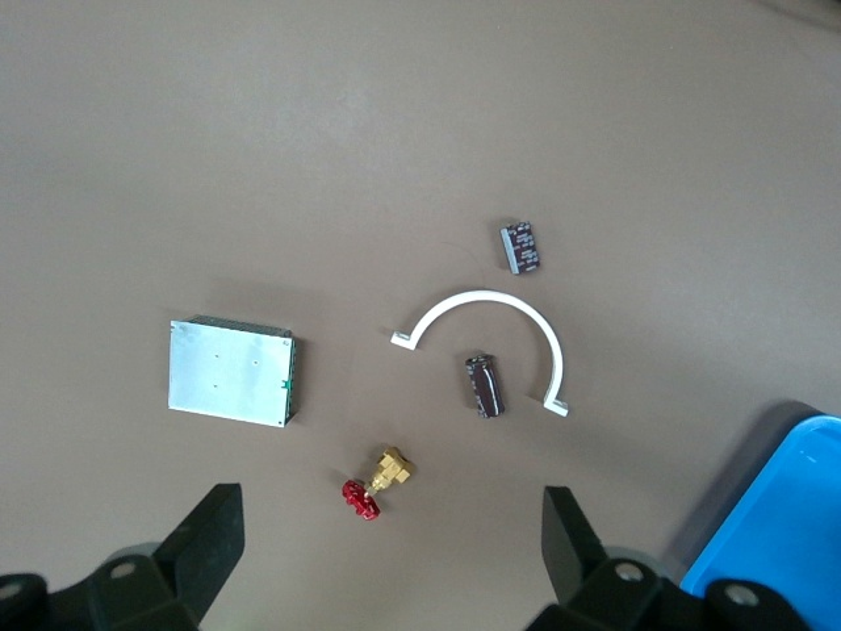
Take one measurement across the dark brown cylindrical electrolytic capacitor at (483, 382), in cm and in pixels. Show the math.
Actual span ≈ 6.4 cm
Edge pixels: (477, 356), (492, 415)
Apparent span = √((492 - 477)² + (415 - 356)²) = 61 px
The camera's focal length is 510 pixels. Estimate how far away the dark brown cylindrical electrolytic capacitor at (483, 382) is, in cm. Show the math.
Depth = focal length · actual span / apparent span = 510 · 6.4 / 61 = 53.5 cm
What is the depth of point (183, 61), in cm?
50.9
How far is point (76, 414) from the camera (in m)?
0.593
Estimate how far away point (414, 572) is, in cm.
60.2
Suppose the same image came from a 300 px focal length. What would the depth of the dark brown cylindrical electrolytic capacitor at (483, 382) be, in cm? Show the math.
Depth = focal length · actual span / apparent span = 300 · 6.4 / 61 = 31.5 cm
